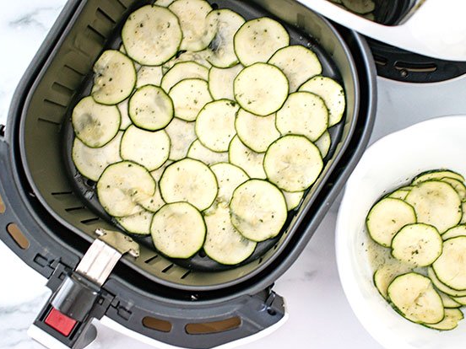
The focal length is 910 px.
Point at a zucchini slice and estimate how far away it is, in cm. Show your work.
Location: (152, 35)
Endpoints: (136, 61), (168, 9)
Size in pixels = sqrt((168 - 136)**2 + (61 - 9)**2) = 61 px
True size ~ 4.8 cm
Depth = focal length * true size / size in pixels = 910 * 4.8 / 61 = 71.6 cm
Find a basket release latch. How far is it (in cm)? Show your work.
Location: (80, 295)
Endpoints: (48, 347), (119, 233)
Size in pixels = sqrt((119 - 48)**2 + (347 - 233)**2) = 134 px
True size ~ 9.2 cm
Depth = focal length * true size / size in pixels = 910 * 9.2 / 134 = 62.5 cm
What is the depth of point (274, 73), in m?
0.70
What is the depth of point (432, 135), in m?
0.67
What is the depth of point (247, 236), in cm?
70.4
